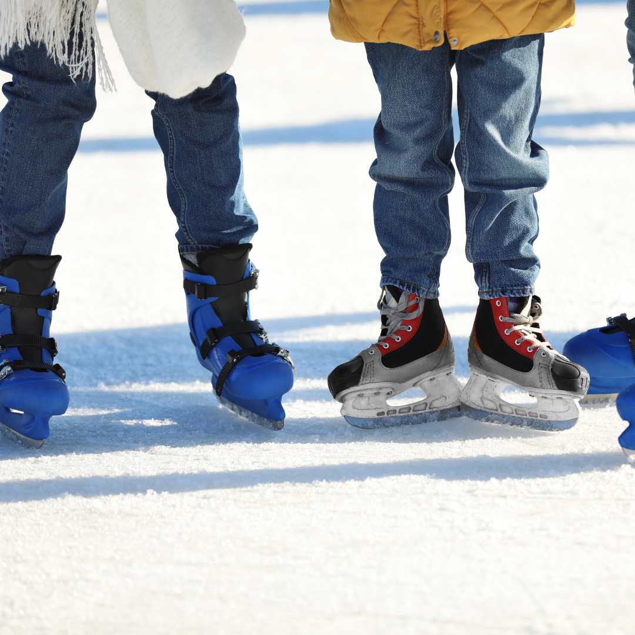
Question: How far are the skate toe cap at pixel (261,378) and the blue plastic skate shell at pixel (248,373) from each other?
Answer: 0.02 metres

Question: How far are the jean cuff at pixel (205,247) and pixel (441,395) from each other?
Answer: 0.45 metres

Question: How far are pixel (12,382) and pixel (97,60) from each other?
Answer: 0.51 metres

